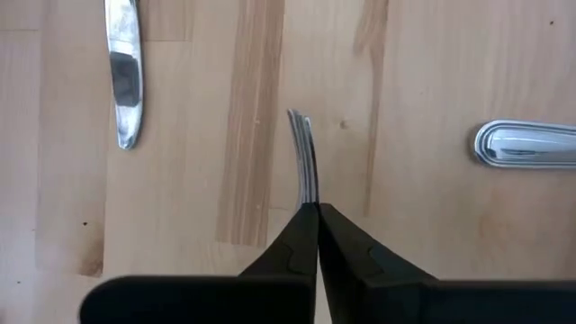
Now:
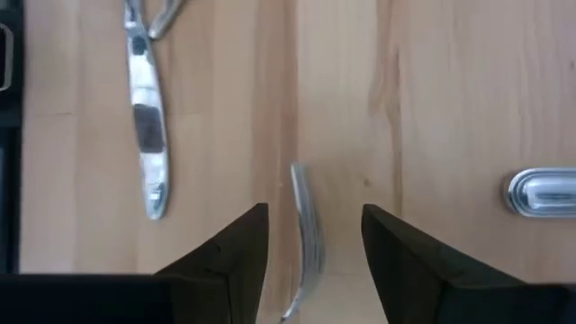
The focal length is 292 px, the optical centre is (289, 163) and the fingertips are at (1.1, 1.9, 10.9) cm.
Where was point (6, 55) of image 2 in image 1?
out of view
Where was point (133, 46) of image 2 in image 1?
out of view
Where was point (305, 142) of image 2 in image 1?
[286, 85]
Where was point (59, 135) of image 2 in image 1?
[23, 57]
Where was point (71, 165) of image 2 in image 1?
[36, 92]
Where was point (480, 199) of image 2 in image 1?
[447, 147]
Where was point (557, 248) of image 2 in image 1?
[510, 196]
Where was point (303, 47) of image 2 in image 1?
out of view
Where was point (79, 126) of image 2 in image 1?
[46, 50]
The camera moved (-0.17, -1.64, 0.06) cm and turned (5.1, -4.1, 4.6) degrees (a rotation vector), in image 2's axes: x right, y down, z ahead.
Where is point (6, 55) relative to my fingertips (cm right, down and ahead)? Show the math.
In image 1: out of view, so can't triangulate
Depth ~ 17.8 cm
Right of the camera ~ -17.4 cm
Down from the camera ~ -6.7 cm
Offset = (right, down, depth) - fingertips = (-17.4, -6.7, 17.8) - (1.1, 1.9, 10.9) = (-18.5, -8.6, 6.9) cm
Would the fingertips close on that exact spot? no
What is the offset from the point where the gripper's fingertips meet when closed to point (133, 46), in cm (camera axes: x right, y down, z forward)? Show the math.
In image 1: out of view, so can't triangulate
Depth ~ 16.2 cm
Right of the camera = (x - centre x) * depth / focal length = (133 - 289) * 16.2 / 292 = -8.7 cm
Down from the camera = (y - centre y) * depth / focal length = (46 - 163) * 16.2 / 292 = -6.5 cm
Offset = (right, down, depth) - fingertips = (-8.7, -6.5, 16.2) - (1.1, 1.9, 10.9) = (-9.8, -8.4, 5.3) cm
Would the fingertips close on that exact spot? no
